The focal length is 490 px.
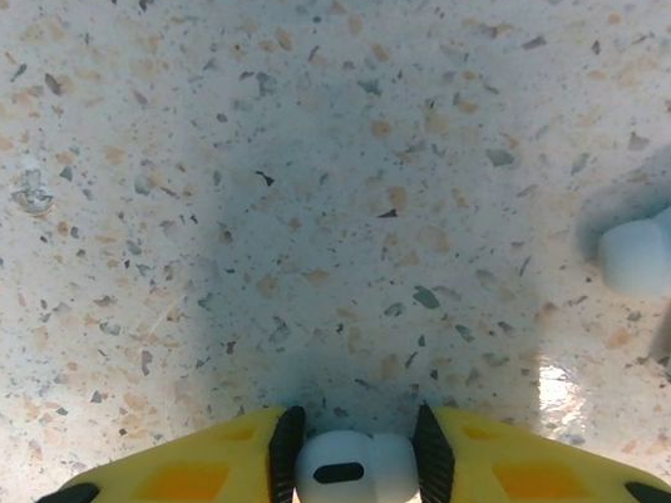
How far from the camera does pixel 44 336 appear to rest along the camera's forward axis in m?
0.096

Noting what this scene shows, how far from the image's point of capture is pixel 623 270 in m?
0.074

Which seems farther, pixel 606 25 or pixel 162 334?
pixel 162 334

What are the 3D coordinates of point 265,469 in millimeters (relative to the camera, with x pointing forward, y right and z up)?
(70, -10, -31)

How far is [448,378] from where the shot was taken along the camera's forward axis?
3.48 inches

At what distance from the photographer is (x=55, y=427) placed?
101mm

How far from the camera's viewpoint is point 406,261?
0.276ft

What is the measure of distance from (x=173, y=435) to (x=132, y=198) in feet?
0.155

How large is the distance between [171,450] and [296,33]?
6.7 centimetres

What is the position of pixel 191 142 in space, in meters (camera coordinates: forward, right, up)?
(0.083, -0.024, 0.018)

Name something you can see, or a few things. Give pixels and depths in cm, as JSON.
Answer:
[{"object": "gripped earbud", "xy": [349, 472], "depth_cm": 8.4}, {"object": "bench", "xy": [261, 133], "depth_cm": 8.2}]

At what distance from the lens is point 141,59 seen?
0.266 feet

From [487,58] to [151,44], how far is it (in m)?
0.054

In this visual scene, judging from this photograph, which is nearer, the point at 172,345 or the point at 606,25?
the point at 606,25

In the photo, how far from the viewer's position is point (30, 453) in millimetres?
103

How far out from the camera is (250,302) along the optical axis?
3.51 inches

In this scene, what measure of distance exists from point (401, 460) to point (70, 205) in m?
0.074
